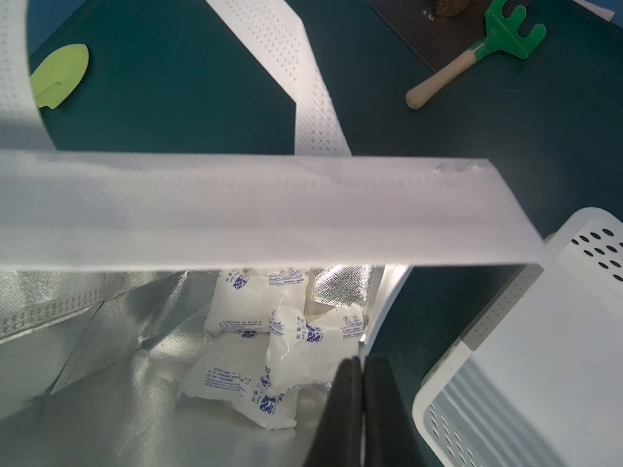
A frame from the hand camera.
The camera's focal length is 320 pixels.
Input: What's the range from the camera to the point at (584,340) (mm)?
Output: 277 millimeters
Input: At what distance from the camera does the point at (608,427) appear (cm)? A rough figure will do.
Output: 26 centimeters
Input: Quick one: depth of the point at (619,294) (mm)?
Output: 273 millimeters
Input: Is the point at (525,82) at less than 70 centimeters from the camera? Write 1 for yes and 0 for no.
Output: 1
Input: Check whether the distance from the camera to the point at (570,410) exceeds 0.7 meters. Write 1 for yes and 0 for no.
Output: 0
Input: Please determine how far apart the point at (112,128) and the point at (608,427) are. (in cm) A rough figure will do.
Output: 63 centimeters
